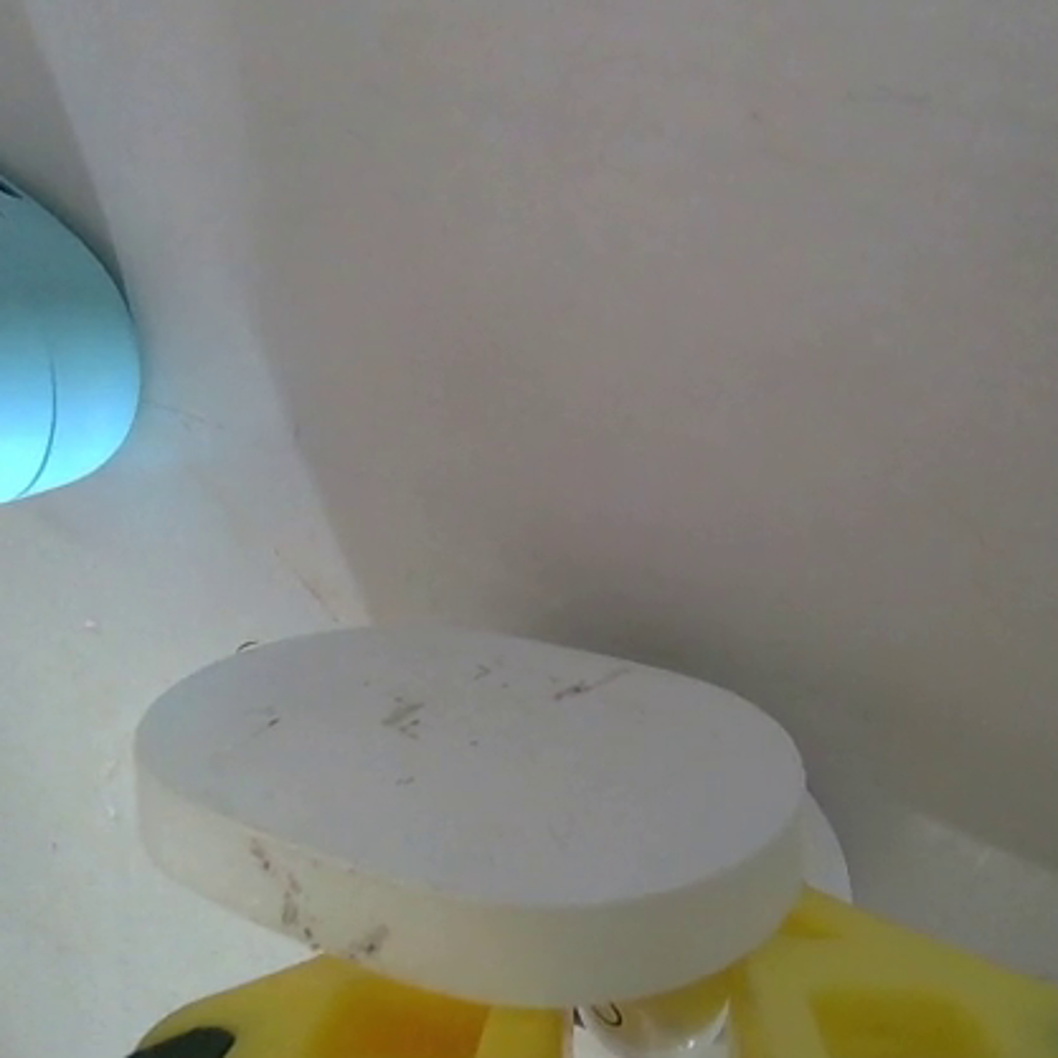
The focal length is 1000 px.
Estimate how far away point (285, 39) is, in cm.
11.3
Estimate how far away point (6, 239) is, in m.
0.122
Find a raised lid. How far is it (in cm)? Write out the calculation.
Position in the image: (468, 797)
Edges: (134, 746), (801, 879)
Apparent size = sqrt((801 - 134)**2 + (879 - 746)**2) = 680 px
True size ~ 5.4 cm
Depth = focal length * true size / apparent size = 1000 * 5.4 / 680 = 7.9 cm
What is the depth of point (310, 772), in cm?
7.7
